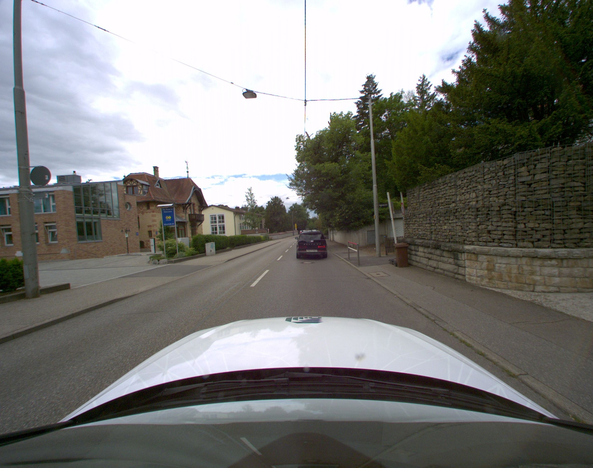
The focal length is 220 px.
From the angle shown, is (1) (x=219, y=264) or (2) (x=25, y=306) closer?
(2) (x=25, y=306)

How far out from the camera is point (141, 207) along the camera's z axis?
27862 mm

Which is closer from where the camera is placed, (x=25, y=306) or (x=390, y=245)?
(x=25, y=306)

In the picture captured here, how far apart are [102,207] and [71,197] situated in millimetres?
7241

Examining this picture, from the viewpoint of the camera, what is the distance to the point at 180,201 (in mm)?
31814

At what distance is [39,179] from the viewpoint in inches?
257

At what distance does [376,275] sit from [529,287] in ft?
12.1

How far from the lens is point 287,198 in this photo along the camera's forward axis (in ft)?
110

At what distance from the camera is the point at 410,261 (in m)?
8.65

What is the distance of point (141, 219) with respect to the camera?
91.5ft

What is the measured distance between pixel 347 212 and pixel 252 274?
1472 cm

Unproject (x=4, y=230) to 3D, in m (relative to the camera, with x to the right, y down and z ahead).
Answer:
(-24.02, -0.22, 17.98)

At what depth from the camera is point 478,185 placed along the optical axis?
5.60 metres

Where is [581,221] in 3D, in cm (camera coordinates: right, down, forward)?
(543, -21, 429)

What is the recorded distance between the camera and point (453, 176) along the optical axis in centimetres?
648

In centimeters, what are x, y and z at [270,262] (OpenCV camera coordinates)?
(-169, 161, 1223)

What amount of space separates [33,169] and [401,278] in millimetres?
11355

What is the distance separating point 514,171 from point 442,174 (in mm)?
2220

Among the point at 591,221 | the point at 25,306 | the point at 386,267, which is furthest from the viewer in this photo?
the point at 386,267

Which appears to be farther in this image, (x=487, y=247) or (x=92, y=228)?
(x=92, y=228)

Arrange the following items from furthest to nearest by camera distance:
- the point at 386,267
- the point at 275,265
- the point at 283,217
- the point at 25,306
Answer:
the point at 283,217 > the point at 275,265 > the point at 386,267 > the point at 25,306

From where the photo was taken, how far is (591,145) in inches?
170

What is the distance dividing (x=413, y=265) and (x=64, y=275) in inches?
668
